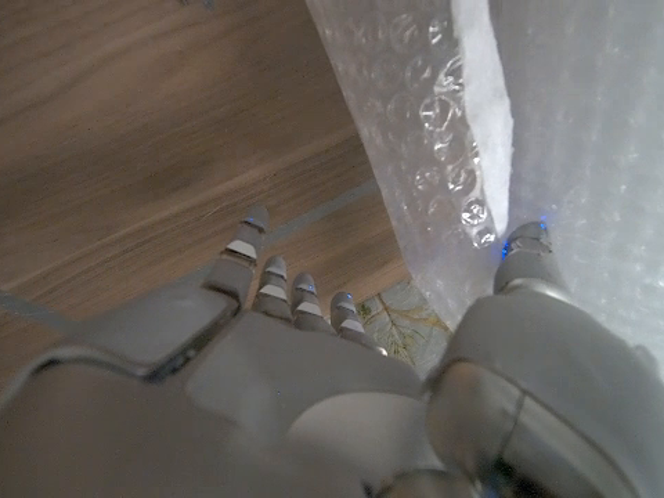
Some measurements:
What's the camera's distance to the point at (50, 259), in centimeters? It's about 28.5 cm away.
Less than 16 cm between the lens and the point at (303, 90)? Nope
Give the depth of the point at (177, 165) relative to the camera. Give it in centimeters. Around 26.9 cm.
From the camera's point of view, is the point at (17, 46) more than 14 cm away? Yep
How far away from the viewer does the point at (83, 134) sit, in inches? The camera is 9.0 in from the point at (83, 134).
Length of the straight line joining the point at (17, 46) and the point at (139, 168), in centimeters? Just about 8.6 cm.
